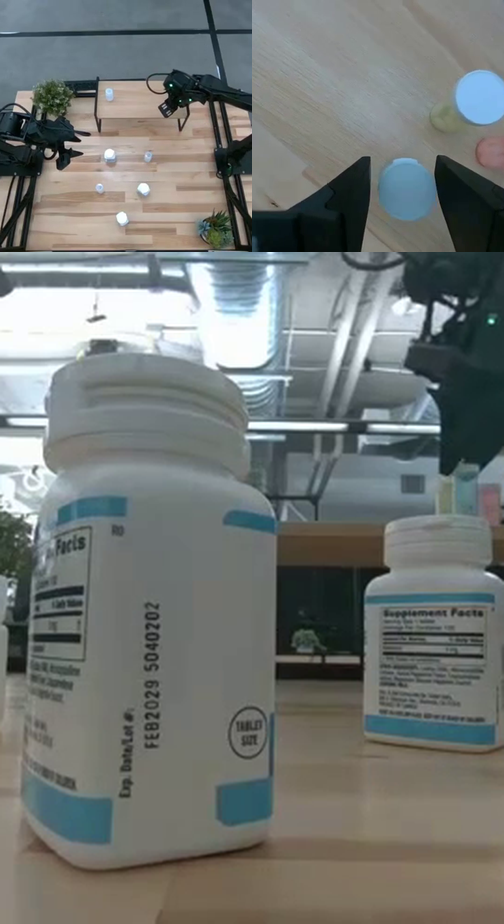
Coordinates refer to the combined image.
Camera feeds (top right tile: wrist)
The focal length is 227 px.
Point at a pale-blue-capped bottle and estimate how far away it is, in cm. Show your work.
Location: (405, 188)
Edge pixels: (407, 158), (407, 221)
Span in the image = 221 - 158 = 63 px
Physical span ≈ 2.7 cm
Depth = focal length × physical span / span in the image = 227 × 2.7 / 63 = 9.7 cm
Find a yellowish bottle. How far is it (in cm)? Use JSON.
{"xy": [474, 101], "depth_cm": 10.5}
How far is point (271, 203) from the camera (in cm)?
29.7
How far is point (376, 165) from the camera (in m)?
0.162
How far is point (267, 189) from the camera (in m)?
0.299
